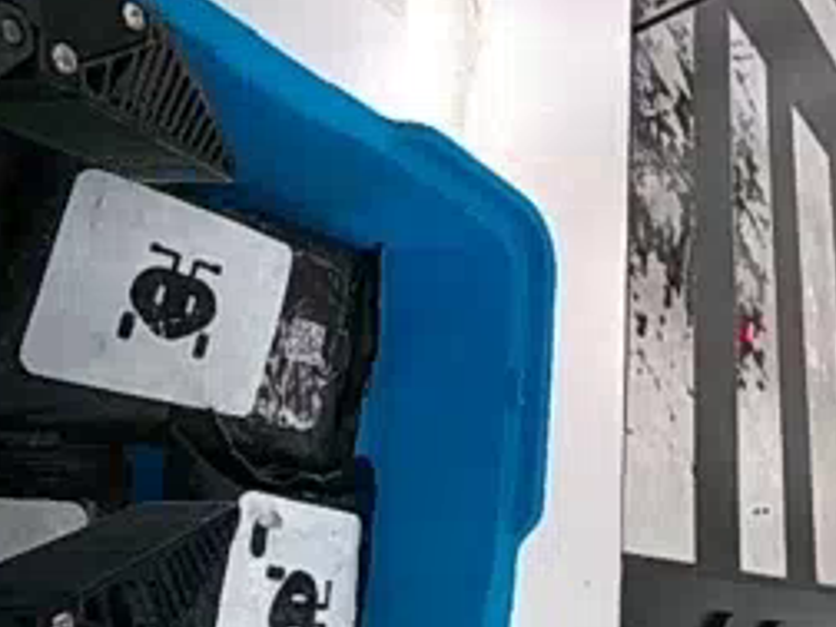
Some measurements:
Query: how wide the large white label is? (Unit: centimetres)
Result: approximately 6.5 cm
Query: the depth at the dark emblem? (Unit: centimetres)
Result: approximately 20.5 cm
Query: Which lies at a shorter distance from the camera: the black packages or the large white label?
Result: the large white label
